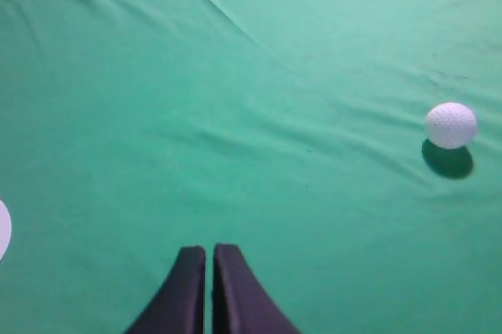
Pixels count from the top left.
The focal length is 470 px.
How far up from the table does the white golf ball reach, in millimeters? 37 mm
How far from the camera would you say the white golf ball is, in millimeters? 389 mm
